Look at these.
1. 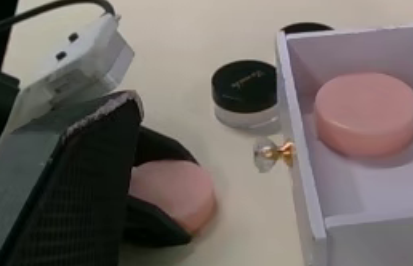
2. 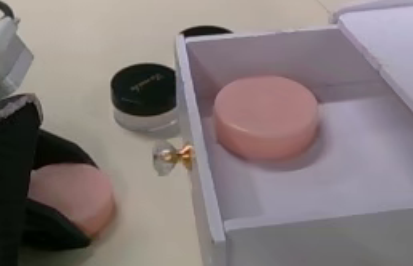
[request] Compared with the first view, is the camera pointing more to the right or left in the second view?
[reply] right
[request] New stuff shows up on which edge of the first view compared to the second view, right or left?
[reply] left
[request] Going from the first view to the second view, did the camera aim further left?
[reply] no
